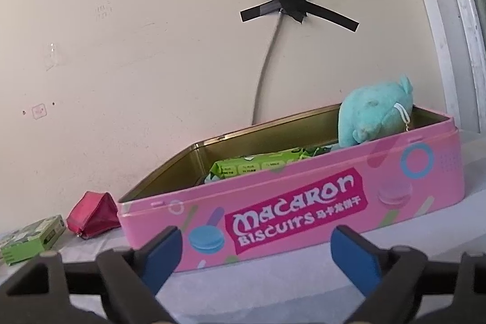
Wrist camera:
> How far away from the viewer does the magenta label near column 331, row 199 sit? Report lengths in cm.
25.1 cm
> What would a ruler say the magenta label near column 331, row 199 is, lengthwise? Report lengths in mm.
111 mm
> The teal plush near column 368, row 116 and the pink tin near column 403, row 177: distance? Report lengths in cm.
10.8 cm
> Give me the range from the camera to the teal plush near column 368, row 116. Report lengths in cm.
33.6 cm
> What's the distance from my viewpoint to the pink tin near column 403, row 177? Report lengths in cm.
24.5 cm
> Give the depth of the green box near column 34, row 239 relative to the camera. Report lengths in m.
0.385 m
